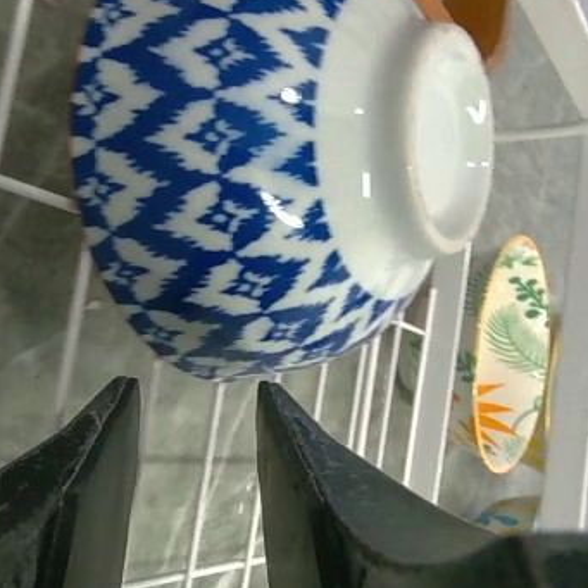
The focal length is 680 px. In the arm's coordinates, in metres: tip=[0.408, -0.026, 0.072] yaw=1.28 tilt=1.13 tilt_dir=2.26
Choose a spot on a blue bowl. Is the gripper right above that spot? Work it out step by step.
Blue bowl: at (257, 247)
Going straight down, the gripper lands at: (40, 374)
Gap right in the image ~ -0.008 m, ignoring height (the point only appears right of the landing spot because of the viewpoint)
Gap up in the image ~ 0.032 m
Image right, in the arm's axes = (cos(yaw), sin(yaw)) = (cos(1.28), sin(1.28)) = (0.287, 0.958)
Image up, in the arm's axes = (-sin(yaw), cos(yaw)) = (-0.958, 0.287)
Move = gap right * image right + gap up * image up = -0.008 * (0.287, 0.958) + 0.032 * (-0.958, 0.287) = (-0.033, 0.002) m
Target = tip + move = (0.408, -0.026) + (-0.033, 0.002) = (0.375, -0.024) m
Distance to move = sqrt((-0.033)**2 + 0.002**2) = 0.033 m
Lined up (within 0.02 m)? 0.033 >= 0.02, so no
